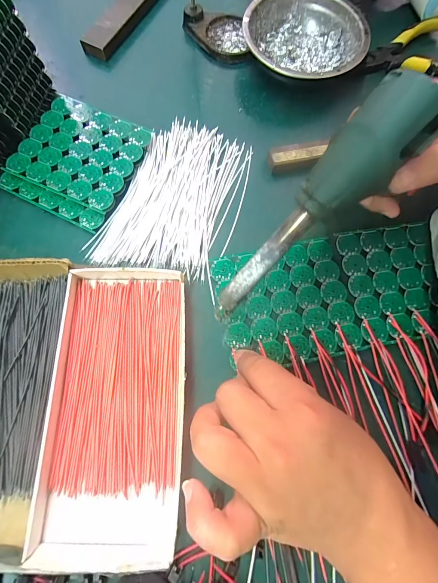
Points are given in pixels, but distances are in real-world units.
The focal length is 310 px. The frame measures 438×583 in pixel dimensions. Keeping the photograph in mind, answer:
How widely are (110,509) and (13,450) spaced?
7.8 cm

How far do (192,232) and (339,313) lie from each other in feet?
0.467

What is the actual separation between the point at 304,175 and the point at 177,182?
0.127m

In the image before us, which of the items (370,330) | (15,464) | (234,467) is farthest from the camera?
(370,330)

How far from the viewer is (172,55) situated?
1.188 feet

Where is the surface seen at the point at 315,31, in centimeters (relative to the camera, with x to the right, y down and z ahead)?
(10.8, -29.2, 30.6)

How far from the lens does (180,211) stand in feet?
0.892

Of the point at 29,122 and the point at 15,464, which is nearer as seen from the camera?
the point at 15,464

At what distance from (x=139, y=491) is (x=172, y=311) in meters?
0.124

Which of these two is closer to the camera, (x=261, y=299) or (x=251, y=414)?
(x=251, y=414)

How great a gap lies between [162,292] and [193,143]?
0.150 meters

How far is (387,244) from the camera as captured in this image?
274 mm

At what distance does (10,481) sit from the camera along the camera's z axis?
0.733ft

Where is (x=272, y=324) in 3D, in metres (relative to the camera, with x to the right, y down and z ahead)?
(0.043, 0.023, 0.260)

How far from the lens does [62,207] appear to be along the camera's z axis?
10.48 inches

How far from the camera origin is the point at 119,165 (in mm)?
270

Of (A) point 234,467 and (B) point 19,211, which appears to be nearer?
(A) point 234,467

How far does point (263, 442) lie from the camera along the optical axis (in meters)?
0.176

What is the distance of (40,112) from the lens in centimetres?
28.4

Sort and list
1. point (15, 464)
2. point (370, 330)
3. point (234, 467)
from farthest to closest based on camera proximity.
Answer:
point (370, 330) > point (15, 464) > point (234, 467)

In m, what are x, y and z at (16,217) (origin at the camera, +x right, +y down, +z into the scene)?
(-0.188, -0.071, 0.270)

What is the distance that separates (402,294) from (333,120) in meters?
0.200

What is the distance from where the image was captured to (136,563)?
0.214m
